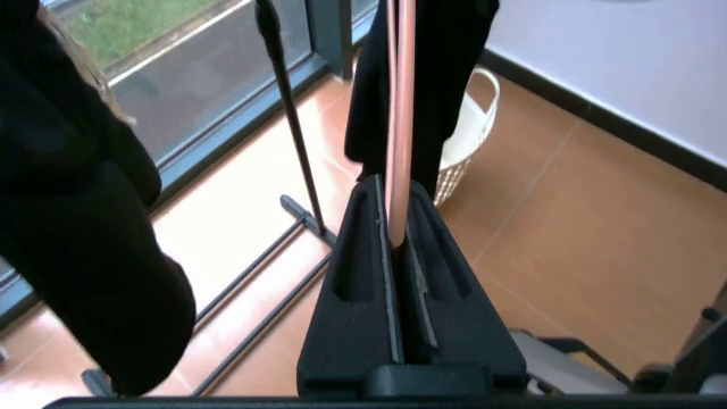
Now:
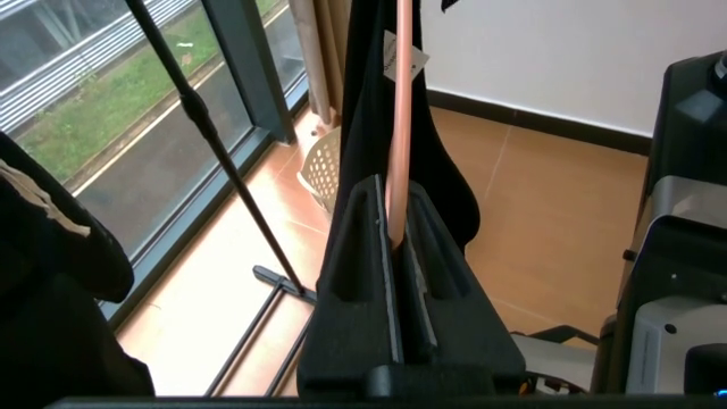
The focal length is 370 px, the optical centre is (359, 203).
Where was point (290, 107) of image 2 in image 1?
[354, 40]
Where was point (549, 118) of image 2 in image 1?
[625, 122]
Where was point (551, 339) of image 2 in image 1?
[558, 347]
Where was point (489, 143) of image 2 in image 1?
[550, 132]
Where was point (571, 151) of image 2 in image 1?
[637, 163]
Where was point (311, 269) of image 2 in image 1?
[336, 213]
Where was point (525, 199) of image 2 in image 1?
[571, 200]
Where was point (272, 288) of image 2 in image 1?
[294, 219]
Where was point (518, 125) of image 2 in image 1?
[588, 120]
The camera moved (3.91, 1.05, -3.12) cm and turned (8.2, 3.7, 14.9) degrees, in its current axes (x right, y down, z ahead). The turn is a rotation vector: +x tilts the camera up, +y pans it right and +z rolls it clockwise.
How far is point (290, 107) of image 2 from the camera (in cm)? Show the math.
Same point in image 1: (354, 40)
Lens distortion: small
Without the rotation = (354, 40) rotated by (-8.2, -3.7, -14.9) degrees = (298, 108)
Disparity in x = 298 - 290 = 8 px, too small to triangulate
Depth ~ 166.7 cm
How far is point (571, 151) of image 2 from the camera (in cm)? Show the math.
Same point in image 1: (637, 163)
Lens distortion: small
Without the rotation = (637, 163) rotated by (-8.2, -3.7, -14.9) degrees = (586, 153)
Disparity in x = 586 - 571 = 15 px
Pixels from centre = 586 - 359 = 227 px
Depth = (focal length * move right - pixels from centre * move ahead) / disparity = (370 * 3.91 - 227 * (-3.12)) / 15 = (1446.7 - (-708.24)) / 15 = 2154.94 / 15 = 143.7 cm
